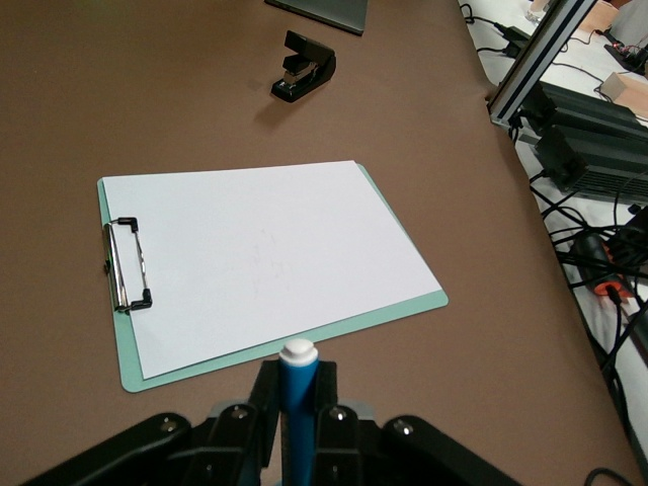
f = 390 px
Depth-wise, of the point at 69,368 and the point at 164,467, the nearer is the point at 164,467.
The photo places the point at 199,55 at a depth of 58.9 centimetres.
Of the point at 328,112 and the point at 27,212, the more remote from the camera is the point at 328,112.
Relative to the camera, the point at 457,177 sits at a depth of 57.3 centimetres.
